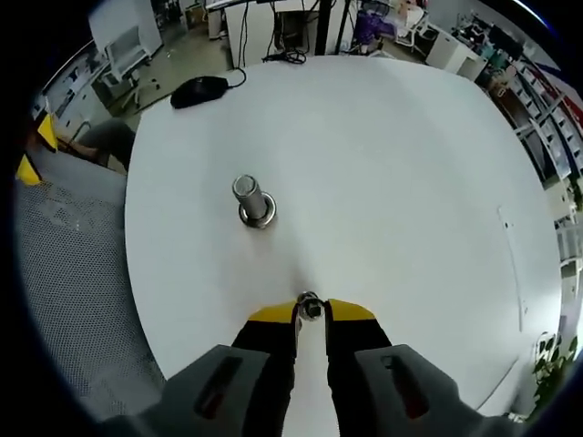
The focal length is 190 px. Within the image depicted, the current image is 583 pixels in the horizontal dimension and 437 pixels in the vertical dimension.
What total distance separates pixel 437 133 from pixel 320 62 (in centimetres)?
27.6

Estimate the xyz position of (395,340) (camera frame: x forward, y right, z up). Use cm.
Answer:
(15.8, 10.3, -13.8)

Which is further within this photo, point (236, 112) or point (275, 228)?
point (236, 112)

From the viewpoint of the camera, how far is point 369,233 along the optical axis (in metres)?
0.196

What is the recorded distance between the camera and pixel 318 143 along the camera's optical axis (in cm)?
23.1

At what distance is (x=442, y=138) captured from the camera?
257 millimetres

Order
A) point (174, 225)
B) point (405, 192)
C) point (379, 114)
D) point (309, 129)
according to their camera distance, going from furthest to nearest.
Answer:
point (379, 114), point (309, 129), point (405, 192), point (174, 225)

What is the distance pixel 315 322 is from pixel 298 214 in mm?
112

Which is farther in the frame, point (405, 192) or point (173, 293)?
point (405, 192)

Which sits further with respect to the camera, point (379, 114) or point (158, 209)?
point (379, 114)

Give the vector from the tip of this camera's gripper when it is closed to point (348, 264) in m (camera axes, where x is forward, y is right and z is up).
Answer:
(0.057, 0.036, 0.005)

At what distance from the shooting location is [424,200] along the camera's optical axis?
0.213 meters

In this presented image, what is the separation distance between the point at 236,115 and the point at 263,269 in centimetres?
22.1

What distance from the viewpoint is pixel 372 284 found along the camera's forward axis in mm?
179

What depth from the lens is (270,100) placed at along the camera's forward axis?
0.257 m

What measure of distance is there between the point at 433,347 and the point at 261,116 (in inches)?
15.28

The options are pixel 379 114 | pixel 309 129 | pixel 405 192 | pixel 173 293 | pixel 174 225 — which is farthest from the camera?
pixel 379 114

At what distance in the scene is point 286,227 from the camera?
0.195 metres

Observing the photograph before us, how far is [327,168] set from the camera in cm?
21.9

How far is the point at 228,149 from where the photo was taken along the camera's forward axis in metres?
0.223

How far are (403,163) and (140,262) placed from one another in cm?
36.9

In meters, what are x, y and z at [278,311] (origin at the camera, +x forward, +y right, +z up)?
(0.093, -0.013, -0.052)

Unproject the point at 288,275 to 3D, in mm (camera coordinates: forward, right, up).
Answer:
(179, -13, -59)

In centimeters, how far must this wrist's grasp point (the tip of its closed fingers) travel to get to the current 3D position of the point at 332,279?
5.6

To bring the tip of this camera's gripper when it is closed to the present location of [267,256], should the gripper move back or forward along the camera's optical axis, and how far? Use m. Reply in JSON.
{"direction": "forward", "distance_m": 0.057}

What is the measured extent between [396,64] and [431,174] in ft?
1.224

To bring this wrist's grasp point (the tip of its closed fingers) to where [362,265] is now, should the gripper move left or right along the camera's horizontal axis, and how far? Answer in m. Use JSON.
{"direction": "right", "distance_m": 0.050}
